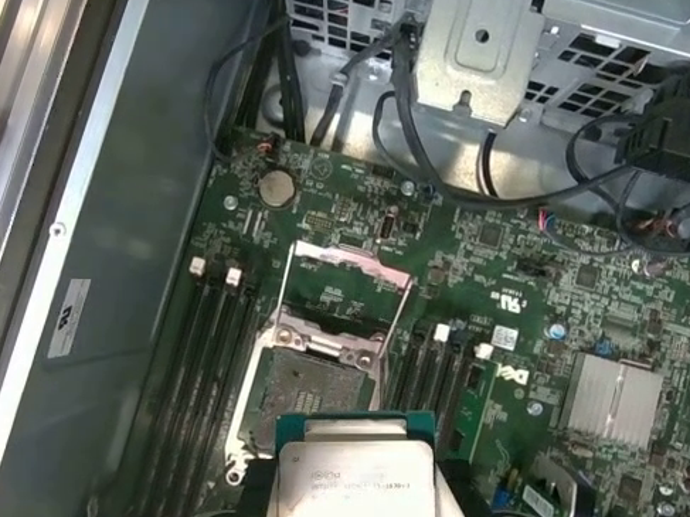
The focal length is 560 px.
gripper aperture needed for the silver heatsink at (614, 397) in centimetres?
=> 4.7
